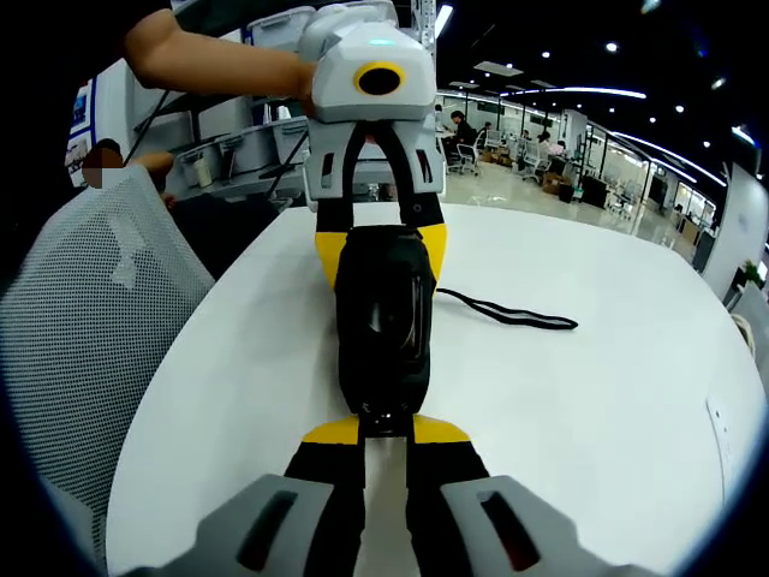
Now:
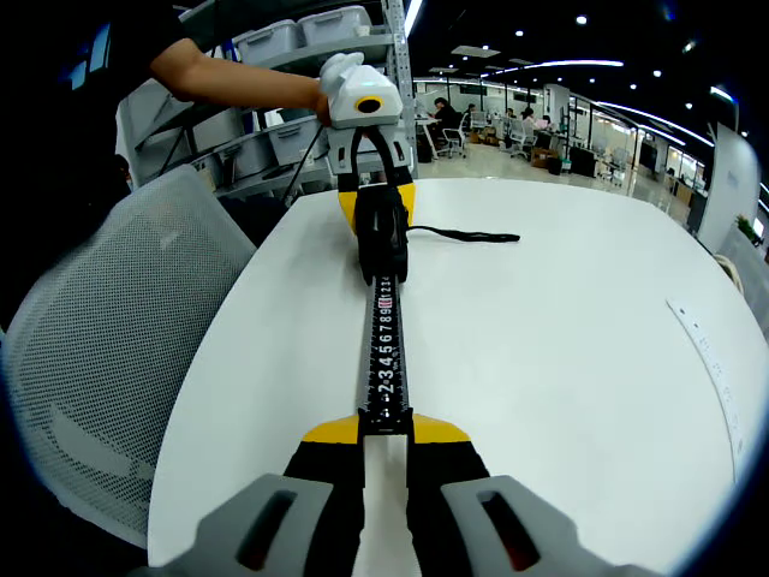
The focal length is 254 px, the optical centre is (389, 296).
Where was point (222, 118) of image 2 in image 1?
[233, 106]
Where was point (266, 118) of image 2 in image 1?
[279, 112]
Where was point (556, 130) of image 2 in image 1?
[571, 157]
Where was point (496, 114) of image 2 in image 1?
[512, 135]
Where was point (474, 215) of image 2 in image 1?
[510, 270]
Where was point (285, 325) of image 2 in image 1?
[224, 443]
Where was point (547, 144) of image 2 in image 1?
[560, 170]
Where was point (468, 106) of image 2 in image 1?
[484, 124]
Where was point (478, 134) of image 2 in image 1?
[492, 153]
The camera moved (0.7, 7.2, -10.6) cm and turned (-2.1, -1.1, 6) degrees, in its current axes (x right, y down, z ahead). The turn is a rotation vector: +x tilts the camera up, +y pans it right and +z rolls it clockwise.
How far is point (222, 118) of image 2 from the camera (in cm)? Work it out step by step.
In image 1: (233, 106)
Lens distortion: too large to triangulate
Estimated depth ≈ 153.7 cm
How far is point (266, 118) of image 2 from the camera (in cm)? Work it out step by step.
In image 1: (279, 112)
Lens distortion: too large to triangulate
Estimated depth ≈ 234.3 cm
